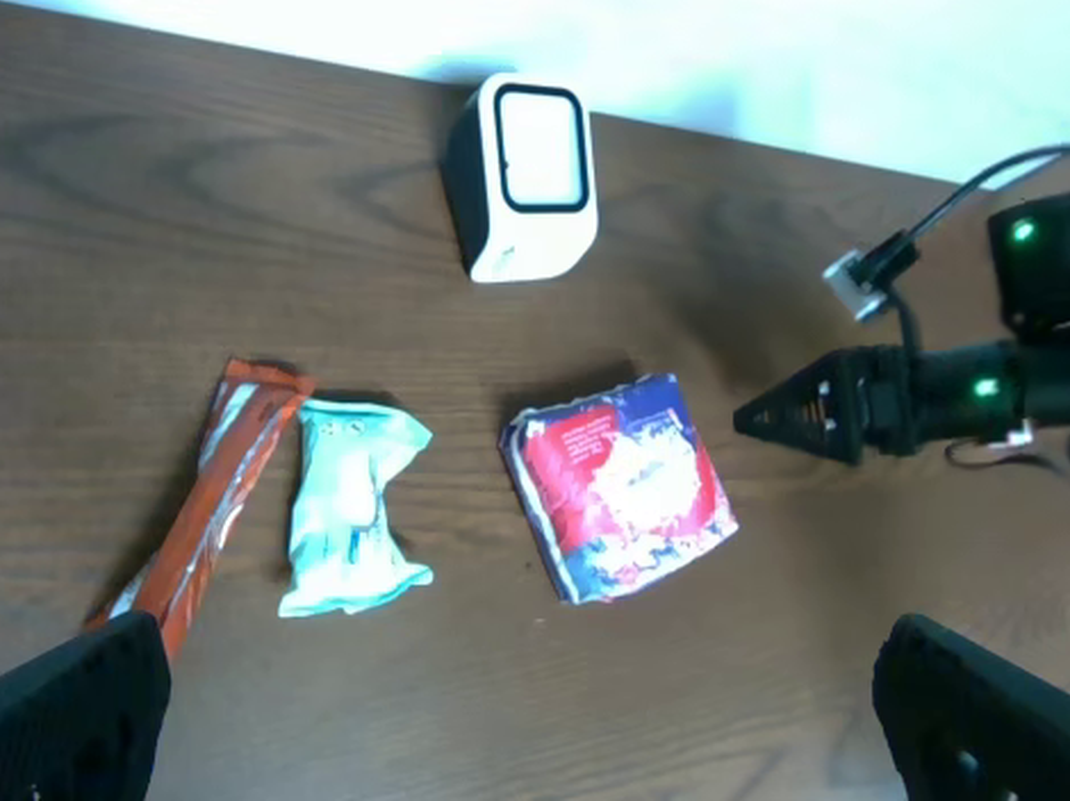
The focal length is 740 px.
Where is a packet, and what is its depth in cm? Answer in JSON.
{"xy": [365, 438], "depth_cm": 41.9}
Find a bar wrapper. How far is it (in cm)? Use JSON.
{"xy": [629, 513], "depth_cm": 46.4}
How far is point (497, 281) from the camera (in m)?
0.537
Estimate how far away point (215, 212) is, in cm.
45.4
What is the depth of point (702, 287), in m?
0.646
